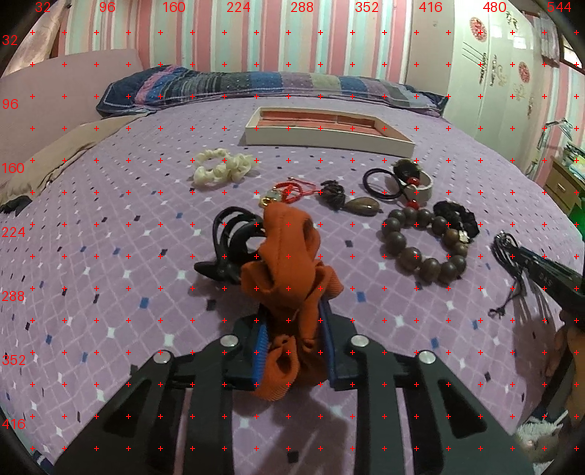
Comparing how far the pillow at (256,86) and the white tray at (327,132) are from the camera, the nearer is the white tray.
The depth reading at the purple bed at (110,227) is eighteen centimetres.
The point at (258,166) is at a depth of twenty-nine centimetres.
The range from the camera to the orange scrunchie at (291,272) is nine centimetres.
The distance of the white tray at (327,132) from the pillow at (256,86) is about eighty-seven centimetres.
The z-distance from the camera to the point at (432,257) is eighteen centimetres.
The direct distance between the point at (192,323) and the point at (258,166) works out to twenty-three centimetres.
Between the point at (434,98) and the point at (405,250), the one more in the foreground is the point at (405,250).
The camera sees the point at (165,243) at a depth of eighteen centimetres.
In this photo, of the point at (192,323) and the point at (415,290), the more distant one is the point at (415,290).
